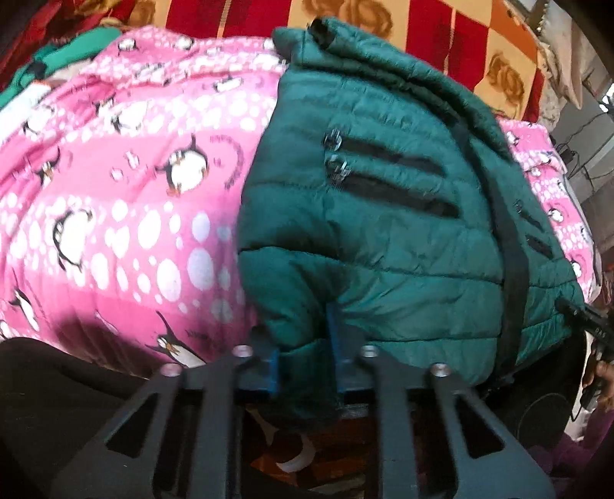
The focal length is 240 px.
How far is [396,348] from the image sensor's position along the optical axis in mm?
116

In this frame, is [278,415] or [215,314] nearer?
[278,415]

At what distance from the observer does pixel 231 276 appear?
132 millimetres

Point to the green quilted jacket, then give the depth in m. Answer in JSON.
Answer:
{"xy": [383, 230], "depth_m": 0.137}

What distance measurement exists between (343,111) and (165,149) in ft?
0.514

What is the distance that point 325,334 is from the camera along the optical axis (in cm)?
10.6

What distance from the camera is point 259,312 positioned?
3.92 inches

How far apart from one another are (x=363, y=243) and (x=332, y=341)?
6.3cm

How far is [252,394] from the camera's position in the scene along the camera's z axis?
6.5cm

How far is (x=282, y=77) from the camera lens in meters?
0.210

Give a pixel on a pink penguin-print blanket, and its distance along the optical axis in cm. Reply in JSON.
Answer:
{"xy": [127, 214], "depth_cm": 13.5}

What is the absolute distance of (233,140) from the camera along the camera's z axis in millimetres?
164

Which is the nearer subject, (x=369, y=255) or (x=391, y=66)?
(x=369, y=255)

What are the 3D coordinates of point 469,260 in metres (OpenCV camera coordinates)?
(0.122, 0.006, 0.144)

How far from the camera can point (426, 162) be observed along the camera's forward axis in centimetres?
17.7

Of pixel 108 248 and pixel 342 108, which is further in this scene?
pixel 342 108

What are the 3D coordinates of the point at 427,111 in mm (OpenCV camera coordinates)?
(164, -186, 244)

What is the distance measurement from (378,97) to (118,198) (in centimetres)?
27.1

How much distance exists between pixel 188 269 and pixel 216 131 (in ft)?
0.386
